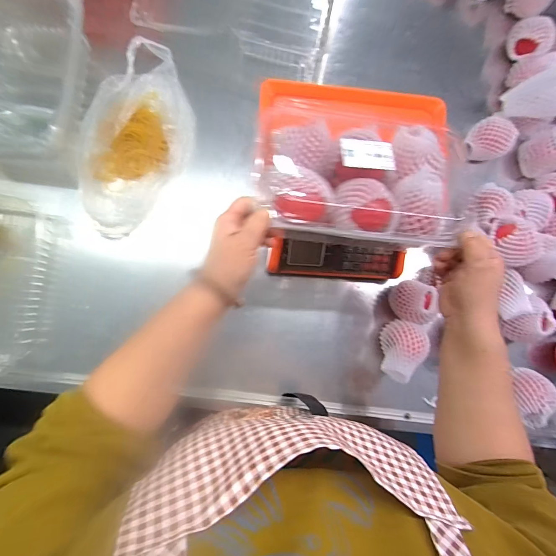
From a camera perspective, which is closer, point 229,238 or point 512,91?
point 229,238

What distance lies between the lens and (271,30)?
62.5 centimetres

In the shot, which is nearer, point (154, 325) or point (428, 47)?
point (154, 325)

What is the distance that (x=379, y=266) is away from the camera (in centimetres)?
56.3

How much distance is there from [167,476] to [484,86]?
84.5cm

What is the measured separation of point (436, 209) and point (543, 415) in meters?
0.402

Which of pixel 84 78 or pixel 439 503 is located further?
pixel 84 78

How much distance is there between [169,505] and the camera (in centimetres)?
21.0

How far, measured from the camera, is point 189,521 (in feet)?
0.647

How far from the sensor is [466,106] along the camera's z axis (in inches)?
25.46

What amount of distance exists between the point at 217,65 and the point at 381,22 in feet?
1.076

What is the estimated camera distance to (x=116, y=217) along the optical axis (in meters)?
0.545

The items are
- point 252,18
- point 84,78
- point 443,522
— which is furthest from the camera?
point 252,18

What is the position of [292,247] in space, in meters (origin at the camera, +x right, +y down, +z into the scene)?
(0.023, -0.049, 0.532)

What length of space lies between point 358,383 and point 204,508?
51.7 centimetres

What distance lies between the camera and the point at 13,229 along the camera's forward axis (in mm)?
543

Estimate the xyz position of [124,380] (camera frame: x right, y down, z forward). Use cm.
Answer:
(-15.2, 10.1, 32.4)

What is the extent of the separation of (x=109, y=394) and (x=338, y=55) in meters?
0.668

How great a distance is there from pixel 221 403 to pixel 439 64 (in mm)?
787

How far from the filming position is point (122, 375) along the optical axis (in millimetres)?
324

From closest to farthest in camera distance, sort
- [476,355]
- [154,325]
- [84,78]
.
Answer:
[154,325], [476,355], [84,78]

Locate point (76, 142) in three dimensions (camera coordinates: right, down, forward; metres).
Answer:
(-0.318, -0.214, 0.517)

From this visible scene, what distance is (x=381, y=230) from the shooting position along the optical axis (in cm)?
40.4
